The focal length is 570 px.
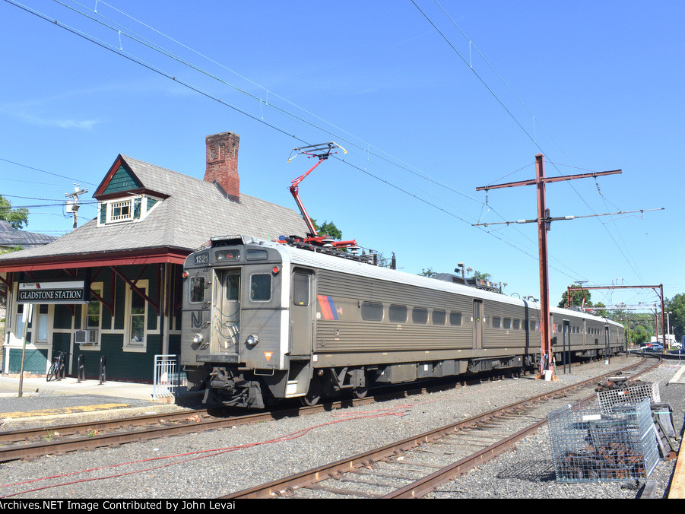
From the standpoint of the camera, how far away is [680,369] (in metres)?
30.5

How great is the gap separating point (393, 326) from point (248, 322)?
4.41 m

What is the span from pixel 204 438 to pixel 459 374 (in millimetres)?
11718

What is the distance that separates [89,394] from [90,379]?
3627mm

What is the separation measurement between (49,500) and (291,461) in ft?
10.2

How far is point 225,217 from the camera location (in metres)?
21.5

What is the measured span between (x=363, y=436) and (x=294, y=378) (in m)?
2.17

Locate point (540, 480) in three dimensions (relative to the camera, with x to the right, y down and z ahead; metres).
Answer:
(2.34, 2.65, 6.74)

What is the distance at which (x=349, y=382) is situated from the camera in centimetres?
1296

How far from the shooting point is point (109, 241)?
59.8 ft

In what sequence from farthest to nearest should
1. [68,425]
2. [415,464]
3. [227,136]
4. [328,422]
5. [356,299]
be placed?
[227,136]
[356,299]
[328,422]
[68,425]
[415,464]

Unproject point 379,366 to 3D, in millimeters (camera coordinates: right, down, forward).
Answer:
(929, 2749, 14146)

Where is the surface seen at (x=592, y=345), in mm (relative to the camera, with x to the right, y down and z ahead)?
(16063, 5696, 36523)

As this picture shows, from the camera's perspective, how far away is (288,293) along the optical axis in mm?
10987

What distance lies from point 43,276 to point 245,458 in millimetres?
14846

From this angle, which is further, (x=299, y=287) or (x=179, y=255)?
(x=179, y=255)

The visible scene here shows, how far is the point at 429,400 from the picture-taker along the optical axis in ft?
48.6

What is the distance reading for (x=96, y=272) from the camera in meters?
18.3

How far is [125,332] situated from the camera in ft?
57.2

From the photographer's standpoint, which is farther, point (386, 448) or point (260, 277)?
point (260, 277)

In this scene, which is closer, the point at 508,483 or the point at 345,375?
the point at 508,483

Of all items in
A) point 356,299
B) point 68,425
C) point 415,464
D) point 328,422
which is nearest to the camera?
point 415,464

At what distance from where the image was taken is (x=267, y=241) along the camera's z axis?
460 inches
